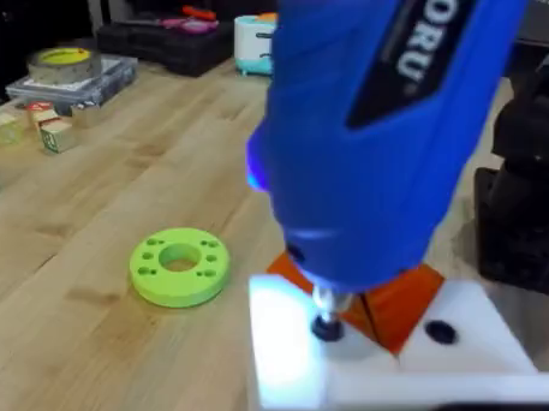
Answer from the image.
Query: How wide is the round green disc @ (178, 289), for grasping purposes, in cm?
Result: About 8.6 cm.
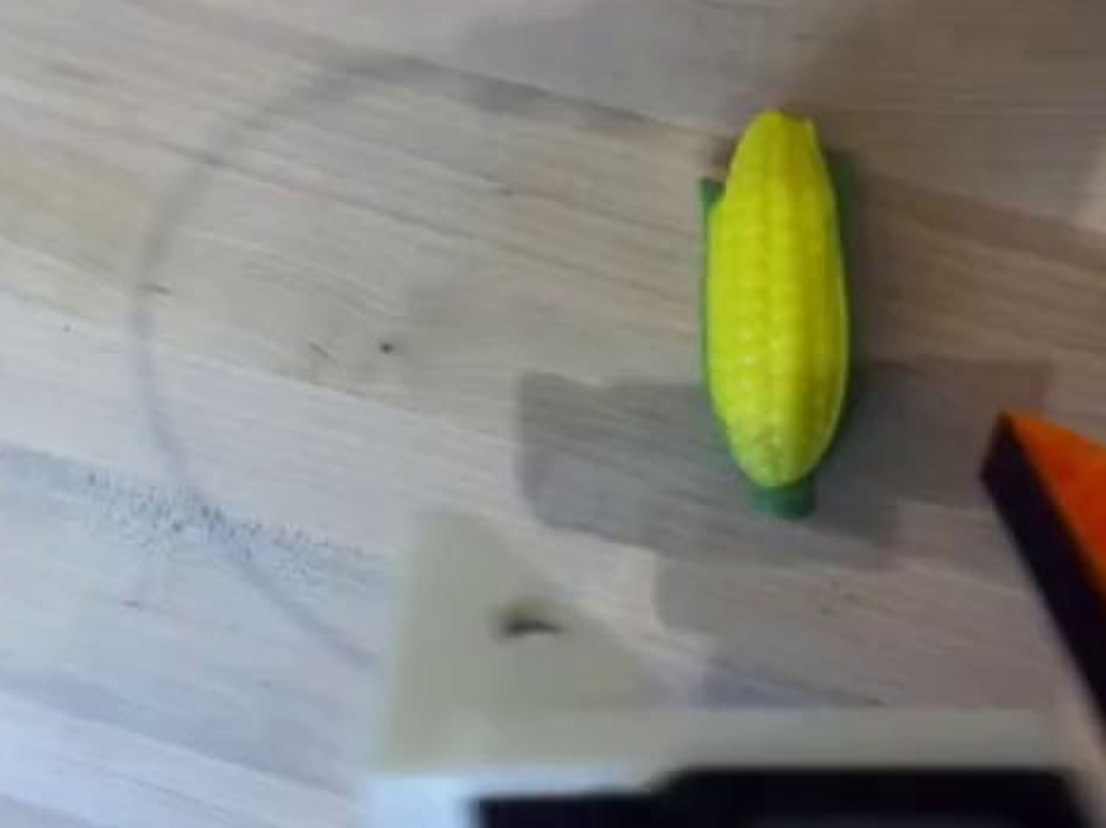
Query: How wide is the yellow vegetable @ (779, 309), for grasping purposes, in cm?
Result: About 3.1 cm.
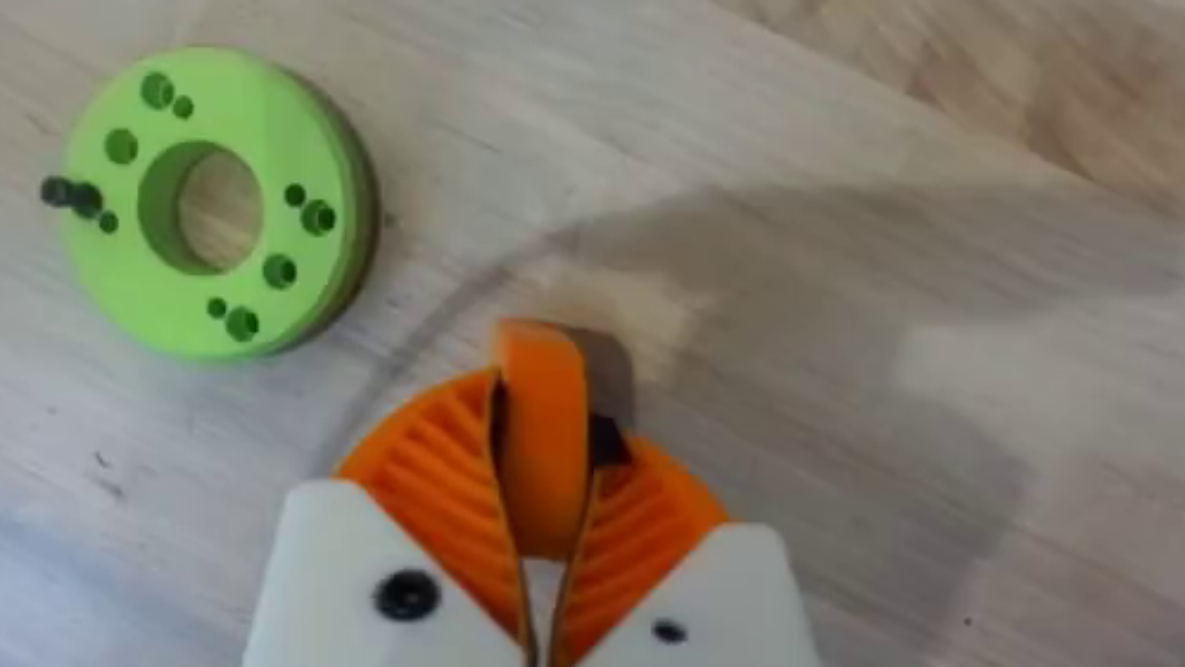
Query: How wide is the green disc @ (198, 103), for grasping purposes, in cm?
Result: About 7.8 cm.
